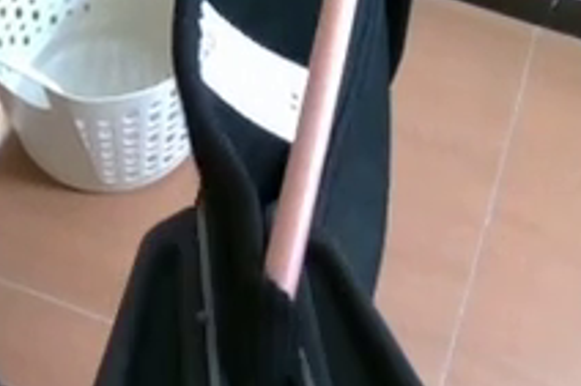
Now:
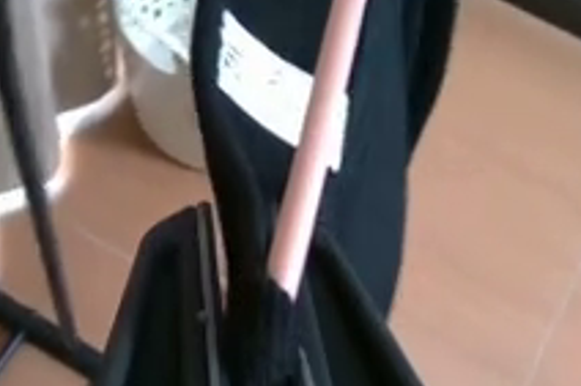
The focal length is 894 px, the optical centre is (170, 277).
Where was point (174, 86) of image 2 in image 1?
[51, 116]
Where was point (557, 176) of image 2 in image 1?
[448, 137]
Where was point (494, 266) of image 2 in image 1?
[403, 238]
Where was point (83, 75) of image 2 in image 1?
out of view
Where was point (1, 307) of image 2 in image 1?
out of view
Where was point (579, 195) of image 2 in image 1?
[472, 152]
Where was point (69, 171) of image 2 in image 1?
out of view
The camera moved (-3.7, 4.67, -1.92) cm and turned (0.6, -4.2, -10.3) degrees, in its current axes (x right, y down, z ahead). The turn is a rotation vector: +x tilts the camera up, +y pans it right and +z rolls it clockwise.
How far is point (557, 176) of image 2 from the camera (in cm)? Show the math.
Match in image 1: (448, 137)
Lens distortion: small
Corrected for the turn = (448, 137) rotated by (-0.6, 4.2, 10.3) degrees = (541, 202)
Disparity in y = 202 - 176 = 26 px
Pixels from centre = 202 - 277 = -75 px
Depth = (focal length * move down - pixels from centre * move ahead) / disparity = (894 * 4.67 - (-75) * (-1.92)) / 26 = (4174.98 - 144) / 26 = 4030.98 / 26 = 155.0 cm
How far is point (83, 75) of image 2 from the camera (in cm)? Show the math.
Match in image 1: out of view, so can't triangulate
Estimated depth: about 149.6 cm
